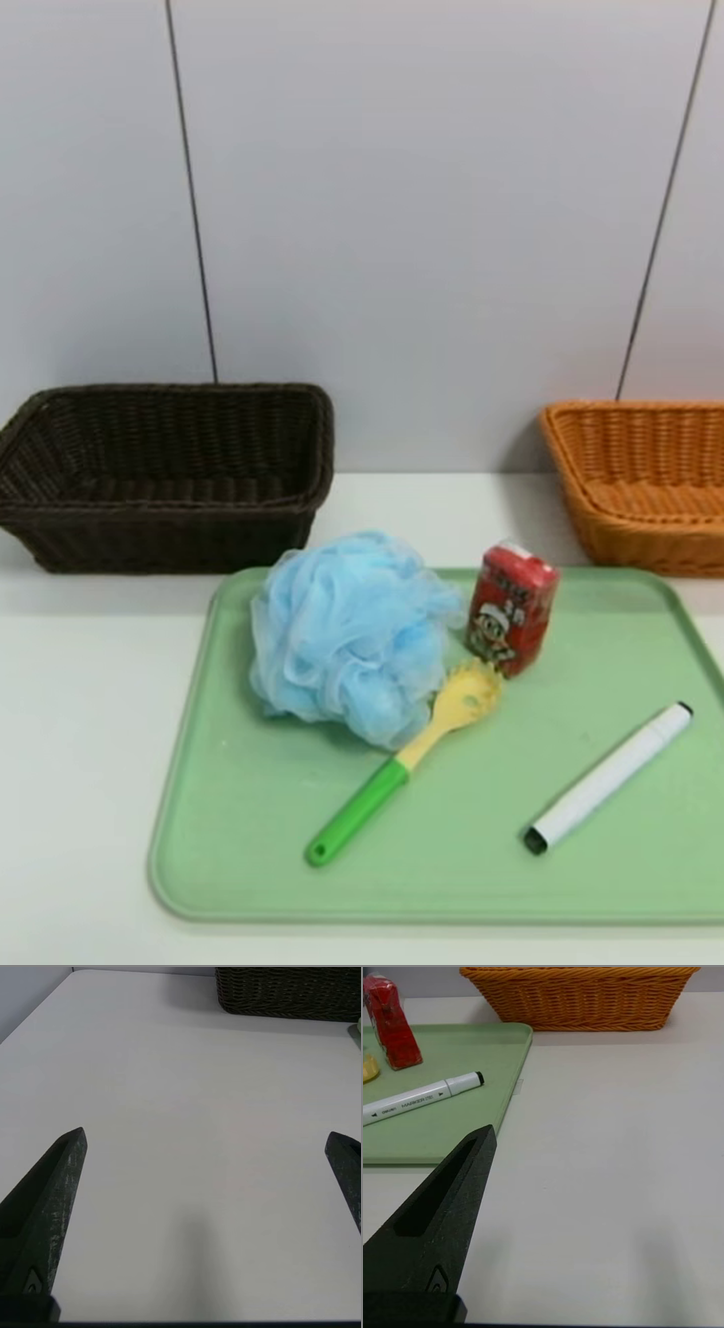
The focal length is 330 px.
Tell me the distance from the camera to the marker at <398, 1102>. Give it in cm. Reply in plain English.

33.9 cm, roughly.

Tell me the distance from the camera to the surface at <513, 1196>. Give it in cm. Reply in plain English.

25.0 cm, roughly.

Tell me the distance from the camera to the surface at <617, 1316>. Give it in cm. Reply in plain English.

17.5 cm, roughly.

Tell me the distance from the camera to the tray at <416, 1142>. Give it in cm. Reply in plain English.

30.8 cm, roughly.

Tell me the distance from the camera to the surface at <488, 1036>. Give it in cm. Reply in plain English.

46.5 cm, roughly.

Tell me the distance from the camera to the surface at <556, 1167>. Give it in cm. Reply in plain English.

26.7 cm, roughly.

